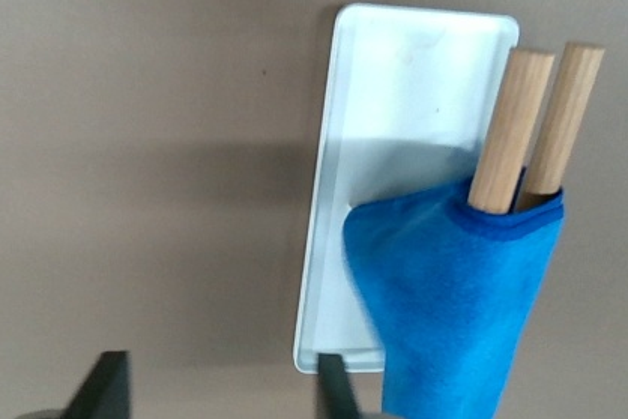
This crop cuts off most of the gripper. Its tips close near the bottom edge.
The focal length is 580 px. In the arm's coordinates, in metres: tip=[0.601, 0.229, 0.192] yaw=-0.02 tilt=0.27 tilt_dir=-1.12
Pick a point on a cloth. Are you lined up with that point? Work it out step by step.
Cloth: at (448, 274)
Where the gripper would land: (197, 185)
Gap right in the image ≈ 0.101 m
Gap up in the image ≈ -0.005 m
Image right, in the arm's axes = (cos(yaw), sin(yaw)) = (cos(-0.02), sin(-0.02)) = (1.000, -0.020)
Image up, in the arm's axes = (-sin(yaw), cos(yaw)) = (0.020, 1.000)
Move = gap right × image right + gap up × image up = 0.101 × (1.000, -0.020) + (-0.005) × (0.020, 1.000) = (0.101, -0.007) m
Target = tip + move = (0.601, 0.229) + (0.101, -0.007) = (0.702, 0.222) m
Length of the move = √(0.101² + (-0.007)²) = 0.101 m
Lined up (within 0.02 m)? 0.101 ≥ 0.02, so no
